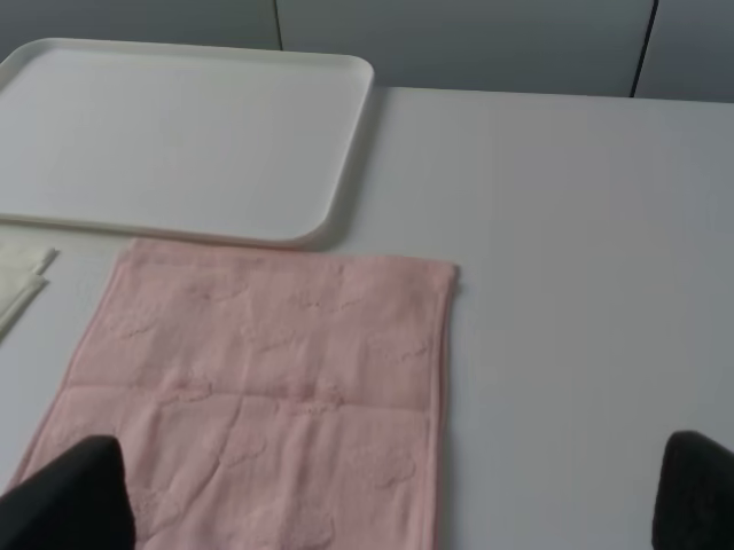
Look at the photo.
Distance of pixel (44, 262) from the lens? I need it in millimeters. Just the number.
511
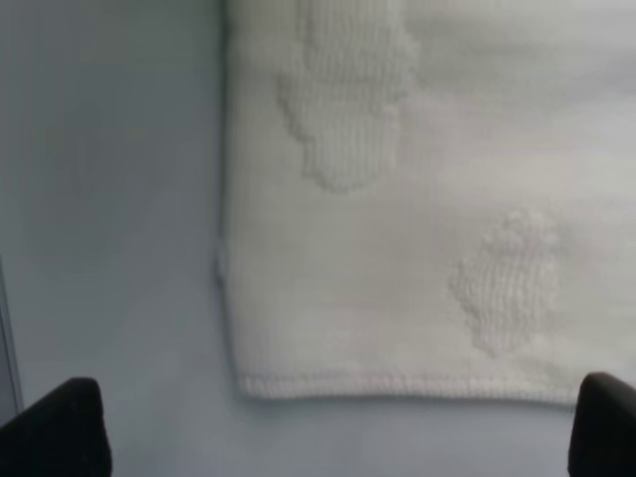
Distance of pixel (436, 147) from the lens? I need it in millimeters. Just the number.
166
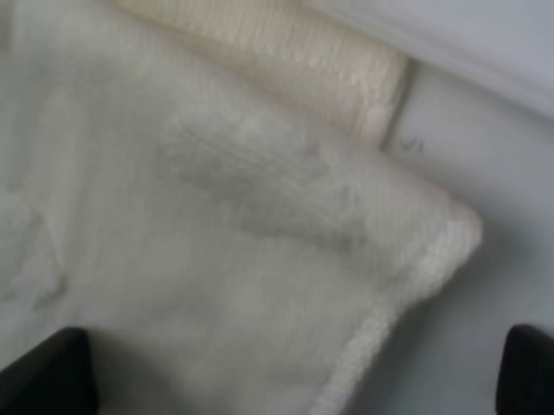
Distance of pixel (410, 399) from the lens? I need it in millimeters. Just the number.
130
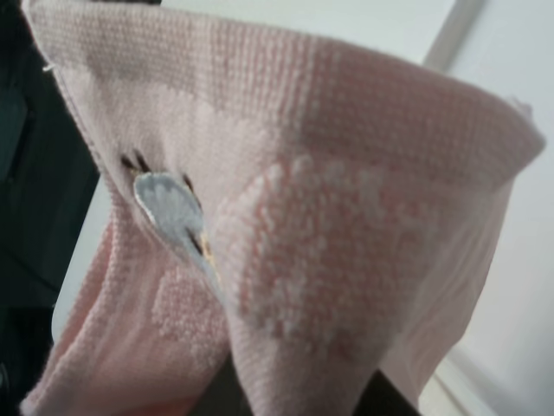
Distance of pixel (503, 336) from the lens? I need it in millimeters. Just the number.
257
